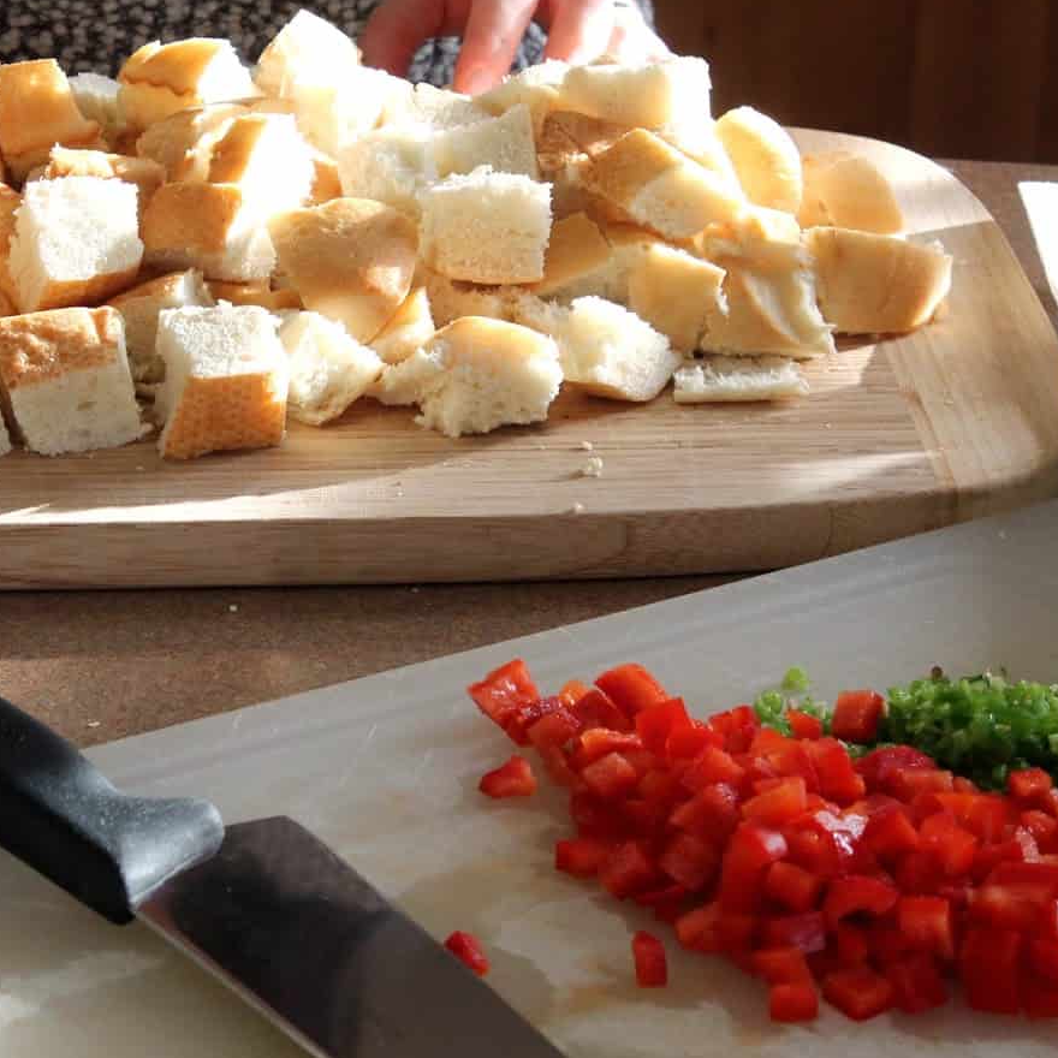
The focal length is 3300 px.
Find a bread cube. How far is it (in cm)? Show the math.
Location: (65, 379)
Edge pixels: (10, 318), (125, 443)
Size in the image = √((125 - 10)² + (443 - 318)²) = 170 px
Physical size ≈ 4.4 cm
Depth = focal length × physical size / size in the image = 3300 × 4.4 / 170 = 85.4 cm
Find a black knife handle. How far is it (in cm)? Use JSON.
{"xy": [6, 768], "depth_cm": 67.6}
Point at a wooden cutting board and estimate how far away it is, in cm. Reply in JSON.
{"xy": [331, 477], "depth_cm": 83.7}
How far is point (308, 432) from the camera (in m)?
0.86
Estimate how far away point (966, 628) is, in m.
0.78
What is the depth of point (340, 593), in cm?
81.9
